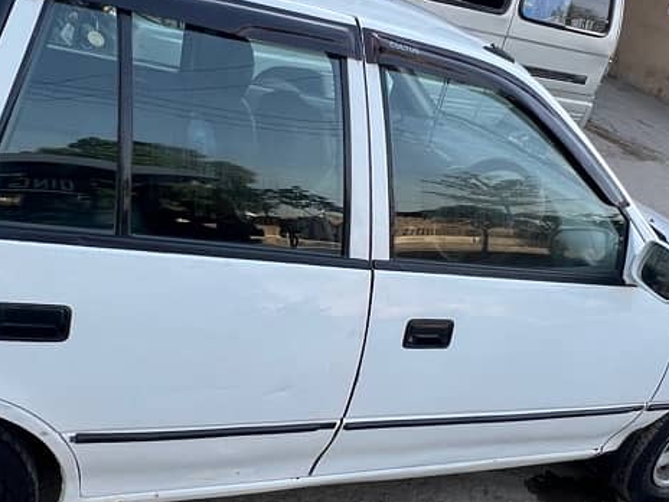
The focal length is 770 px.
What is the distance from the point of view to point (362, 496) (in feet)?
9.59

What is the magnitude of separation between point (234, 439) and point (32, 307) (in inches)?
28.2

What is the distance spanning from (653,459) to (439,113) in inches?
68.2

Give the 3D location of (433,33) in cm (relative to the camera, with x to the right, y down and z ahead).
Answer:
(30, -67, 240)

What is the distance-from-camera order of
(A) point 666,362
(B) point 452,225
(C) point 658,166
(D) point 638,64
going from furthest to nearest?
(D) point 638,64
(C) point 658,166
(A) point 666,362
(B) point 452,225

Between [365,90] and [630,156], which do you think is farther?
[630,156]

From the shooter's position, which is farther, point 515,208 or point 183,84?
point 515,208

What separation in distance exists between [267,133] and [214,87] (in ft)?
0.64

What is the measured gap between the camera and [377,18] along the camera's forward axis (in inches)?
89.6

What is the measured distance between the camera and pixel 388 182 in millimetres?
2205

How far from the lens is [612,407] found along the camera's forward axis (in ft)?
9.19

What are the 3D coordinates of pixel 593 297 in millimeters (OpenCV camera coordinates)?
(849, 156, 2545)

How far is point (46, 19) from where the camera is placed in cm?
178

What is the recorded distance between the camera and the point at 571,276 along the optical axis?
2517mm

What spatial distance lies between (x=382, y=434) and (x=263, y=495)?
0.67m

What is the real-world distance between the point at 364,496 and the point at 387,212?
4.21ft

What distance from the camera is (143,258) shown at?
1.88 metres

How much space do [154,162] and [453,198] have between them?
938 millimetres

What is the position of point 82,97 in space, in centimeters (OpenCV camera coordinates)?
(-61, -37, 185)

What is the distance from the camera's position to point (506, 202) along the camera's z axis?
250cm

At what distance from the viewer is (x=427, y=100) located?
7.64ft

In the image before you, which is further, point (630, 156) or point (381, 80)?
point (630, 156)

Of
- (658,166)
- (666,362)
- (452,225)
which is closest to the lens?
(452,225)
